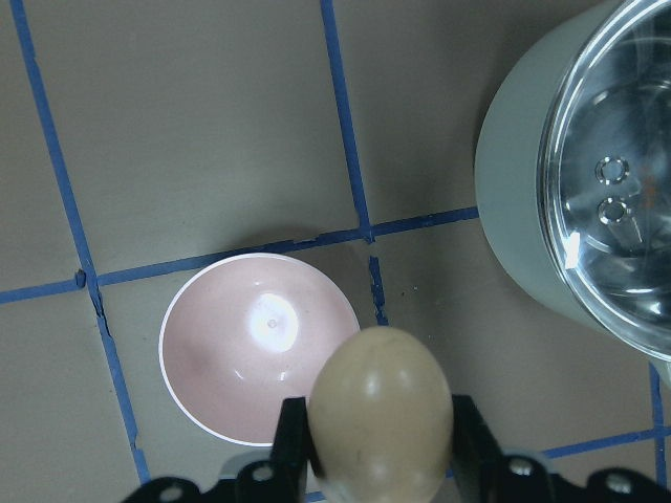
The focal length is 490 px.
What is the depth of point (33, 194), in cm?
39.6
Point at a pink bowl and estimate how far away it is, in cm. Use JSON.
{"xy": [255, 325], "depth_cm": 41.2}
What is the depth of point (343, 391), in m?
0.148
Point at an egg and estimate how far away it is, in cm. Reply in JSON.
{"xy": [381, 416], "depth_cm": 14.1}
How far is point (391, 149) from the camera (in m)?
0.400
